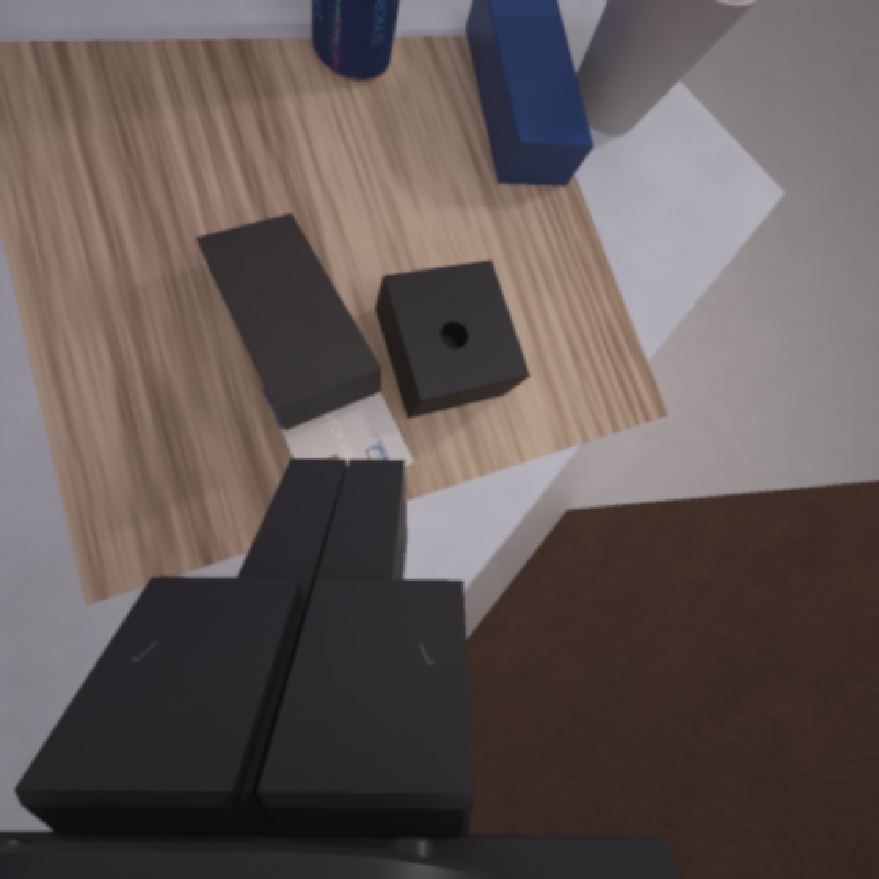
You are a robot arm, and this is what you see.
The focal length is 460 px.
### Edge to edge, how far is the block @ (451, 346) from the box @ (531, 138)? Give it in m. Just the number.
0.089

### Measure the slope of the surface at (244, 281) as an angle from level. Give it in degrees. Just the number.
15

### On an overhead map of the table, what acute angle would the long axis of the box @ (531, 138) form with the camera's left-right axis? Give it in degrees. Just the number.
80

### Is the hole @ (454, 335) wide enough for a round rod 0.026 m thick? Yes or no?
no

